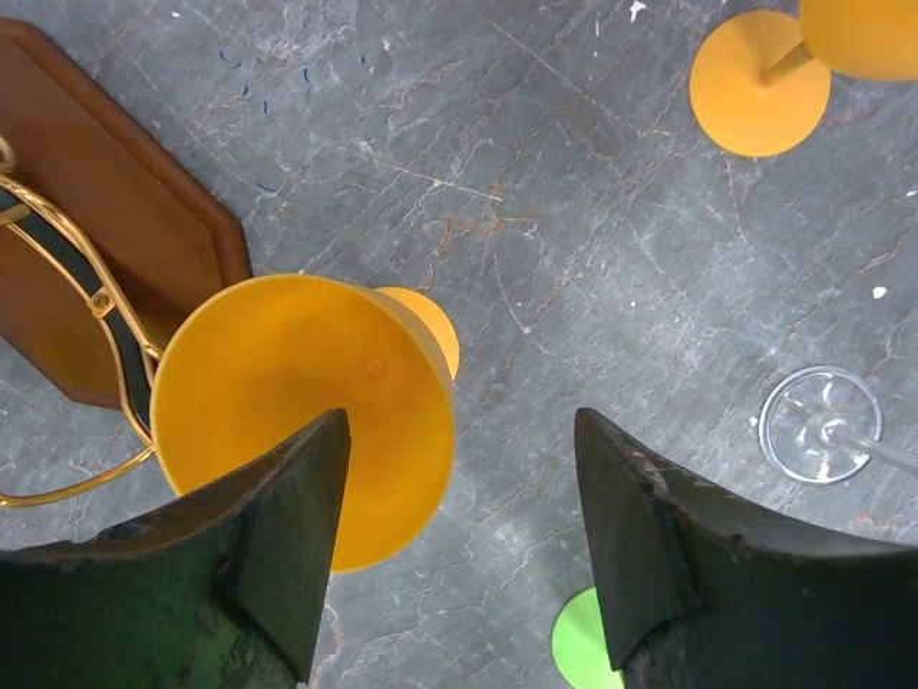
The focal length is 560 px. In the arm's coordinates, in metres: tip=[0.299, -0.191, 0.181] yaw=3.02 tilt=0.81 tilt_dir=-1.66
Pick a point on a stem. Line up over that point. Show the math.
Stem: pixel (798, 56)
Where the gripper would land: (460, 409)
Offset right in the image ≈ 0.154 m
Offset up in the image ≈ 0.146 m
Image right, in the arm's axes = (cos(yaw), sin(yaw)) = (cos(3.02), sin(3.02)) = (-0.993, 0.121)
Image up, in the arm's axes = (-sin(yaw), cos(yaw)) = (-0.121, -0.993)
Move = offset right · image right + offset up · image up = 0.154 · (-0.993, 0.121) + 0.146 · (-0.121, -0.993) = (-0.171, -0.126) m
New position = tip + move = (0.299, -0.191) + (-0.171, -0.126) = (0.128, -0.317) m
Length of the move = √((-0.171)² + (-0.126)²) = 0.212 m
Lined up before the move (within 0.02 m)? 0.212 ≥ 0.02, so no
